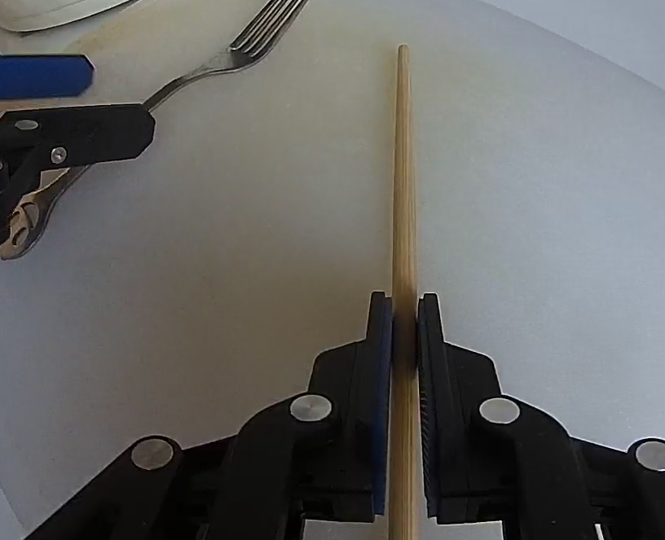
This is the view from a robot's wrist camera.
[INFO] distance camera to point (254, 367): 5.3 inches
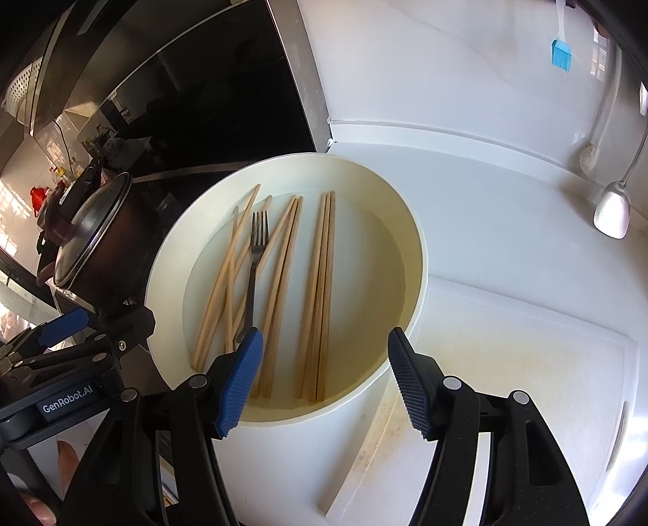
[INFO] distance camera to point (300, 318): 9.3 inches
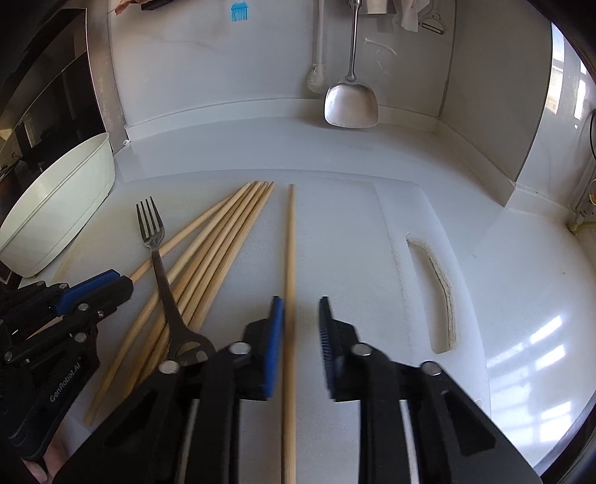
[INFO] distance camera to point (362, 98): 12.2 inches
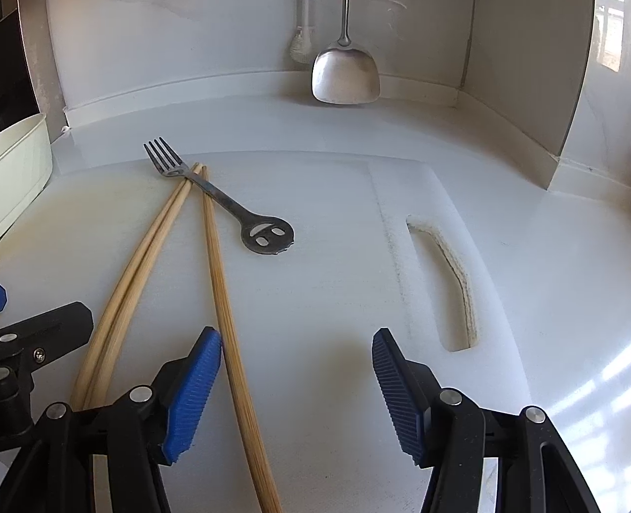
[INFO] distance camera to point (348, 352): 5.0 inches
